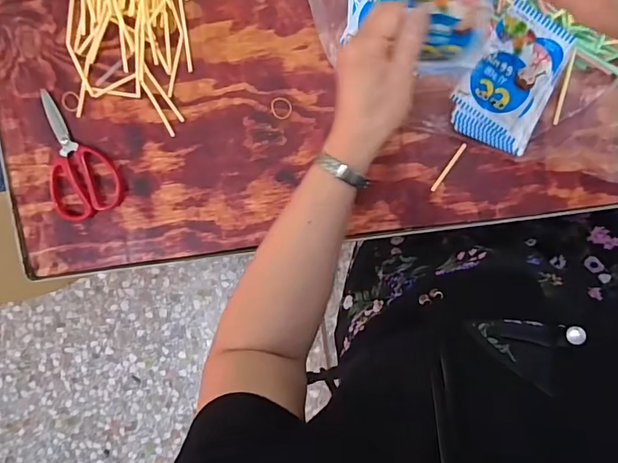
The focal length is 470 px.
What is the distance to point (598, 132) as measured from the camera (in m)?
0.423

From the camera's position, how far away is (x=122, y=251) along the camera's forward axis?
56.0 cm

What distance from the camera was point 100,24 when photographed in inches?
20.45

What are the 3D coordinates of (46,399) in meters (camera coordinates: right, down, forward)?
(-0.719, 0.464, 1.362)

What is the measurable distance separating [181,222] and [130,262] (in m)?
0.078

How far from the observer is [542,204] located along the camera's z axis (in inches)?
18.09

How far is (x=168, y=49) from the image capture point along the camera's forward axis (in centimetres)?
51.3

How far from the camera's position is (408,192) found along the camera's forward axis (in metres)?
0.487

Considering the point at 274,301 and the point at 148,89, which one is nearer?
the point at 274,301

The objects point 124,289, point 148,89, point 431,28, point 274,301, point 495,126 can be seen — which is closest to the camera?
point 431,28

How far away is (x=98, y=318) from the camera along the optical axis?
1.289m

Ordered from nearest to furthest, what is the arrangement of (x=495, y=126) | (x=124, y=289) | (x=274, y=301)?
(x=274, y=301) < (x=495, y=126) < (x=124, y=289)

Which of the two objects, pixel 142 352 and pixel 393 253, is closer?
pixel 393 253

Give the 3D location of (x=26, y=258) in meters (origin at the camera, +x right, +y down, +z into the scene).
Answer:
(-0.332, 0.032, 0.582)

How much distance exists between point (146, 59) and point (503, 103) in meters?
0.373

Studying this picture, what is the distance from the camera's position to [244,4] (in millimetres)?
498

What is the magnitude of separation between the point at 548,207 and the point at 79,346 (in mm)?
1247

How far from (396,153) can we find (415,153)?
0.063 ft

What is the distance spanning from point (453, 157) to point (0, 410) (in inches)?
58.56

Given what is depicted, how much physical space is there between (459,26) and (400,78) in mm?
59

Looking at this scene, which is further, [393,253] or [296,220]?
[393,253]

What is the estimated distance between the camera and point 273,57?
0.497m

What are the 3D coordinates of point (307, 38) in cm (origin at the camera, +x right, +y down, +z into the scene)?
(-0.1, -20.2, 48.8)
